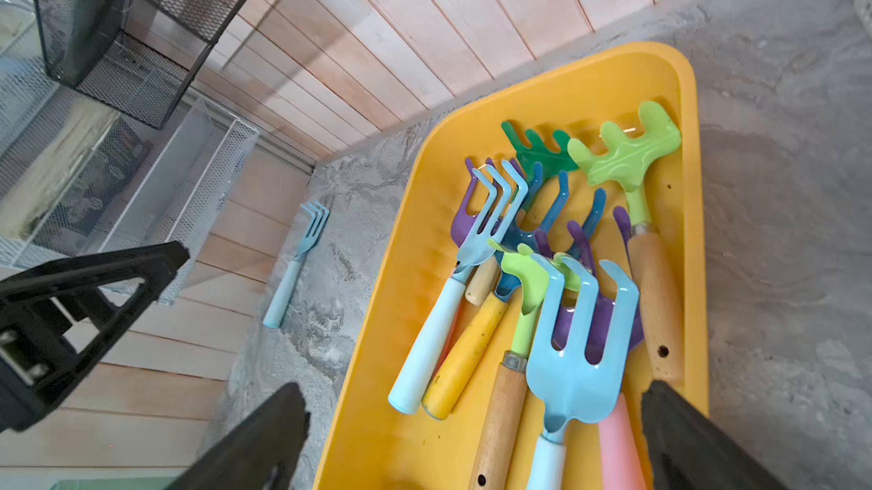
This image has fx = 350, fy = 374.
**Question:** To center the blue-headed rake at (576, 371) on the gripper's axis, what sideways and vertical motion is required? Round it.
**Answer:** 2 in to the right, 4 in down

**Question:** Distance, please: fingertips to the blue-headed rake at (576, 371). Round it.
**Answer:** 6 in

